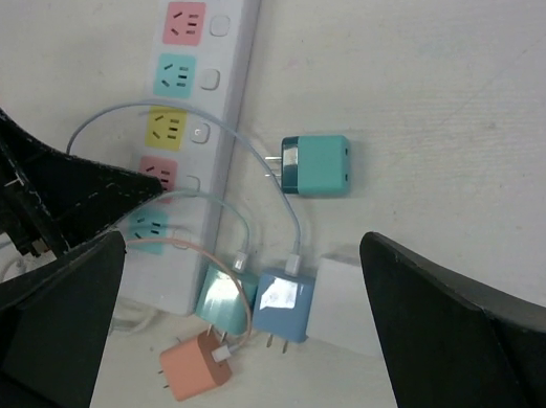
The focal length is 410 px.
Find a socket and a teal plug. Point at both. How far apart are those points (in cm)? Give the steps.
Socket: pixel (184, 21), depth ~ 32.8 cm
Teal plug: pixel (314, 160), depth ~ 28.3 cm
Difference in the image plane ~ 15.0 cm
Depth difference = 32.8 - 28.3 = 4.5 cm
Straight-line distance = sqrt(difference in the image plane**2 + depth difference**2) = sqrt(15.0**2 + 4.5**2) = 15.7 cm
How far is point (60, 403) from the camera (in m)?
0.100
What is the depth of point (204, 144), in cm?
32.3
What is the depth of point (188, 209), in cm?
32.8
